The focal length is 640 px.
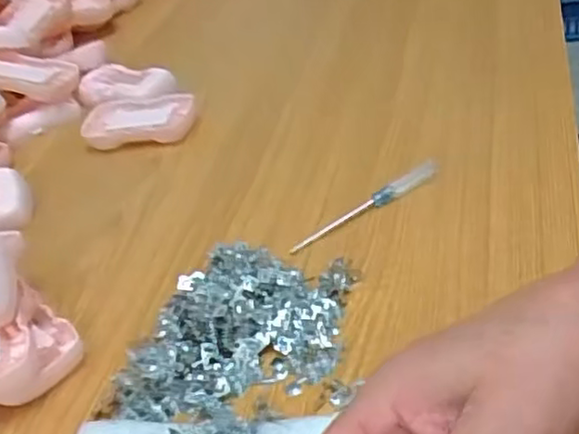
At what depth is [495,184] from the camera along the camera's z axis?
439mm

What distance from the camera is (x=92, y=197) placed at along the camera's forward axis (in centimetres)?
56.6

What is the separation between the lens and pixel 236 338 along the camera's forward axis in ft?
1.236

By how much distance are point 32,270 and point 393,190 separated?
250mm

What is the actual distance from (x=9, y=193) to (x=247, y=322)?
25.5 cm

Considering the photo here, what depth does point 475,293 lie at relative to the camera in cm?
36.7

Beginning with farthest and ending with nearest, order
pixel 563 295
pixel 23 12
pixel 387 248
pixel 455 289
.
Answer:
pixel 23 12 > pixel 387 248 > pixel 455 289 > pixel 563 295

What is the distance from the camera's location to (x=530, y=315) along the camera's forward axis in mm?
204

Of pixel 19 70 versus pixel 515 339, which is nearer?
pixel 515 339

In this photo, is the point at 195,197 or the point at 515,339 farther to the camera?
the point at 195,197

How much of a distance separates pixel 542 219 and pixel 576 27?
6.052ft

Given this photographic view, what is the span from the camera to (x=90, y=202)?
1.846 ft

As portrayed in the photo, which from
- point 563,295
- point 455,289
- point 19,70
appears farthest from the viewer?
point 19,70

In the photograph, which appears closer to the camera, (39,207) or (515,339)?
(515,339)

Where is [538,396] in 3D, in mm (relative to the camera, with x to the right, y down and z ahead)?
(79, 57, 188)

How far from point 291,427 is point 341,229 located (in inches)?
6.41

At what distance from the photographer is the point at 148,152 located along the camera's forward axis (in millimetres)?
600

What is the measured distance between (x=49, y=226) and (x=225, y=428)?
0.273 m

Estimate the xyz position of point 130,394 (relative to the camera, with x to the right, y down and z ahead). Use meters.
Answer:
(-0.082, 0.098, 0.372)

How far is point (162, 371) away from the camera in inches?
14.77

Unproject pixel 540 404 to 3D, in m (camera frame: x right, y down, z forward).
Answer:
(0.079, 0.060, 0.187)

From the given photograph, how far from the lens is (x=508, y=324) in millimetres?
204

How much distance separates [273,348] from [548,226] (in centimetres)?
19.1
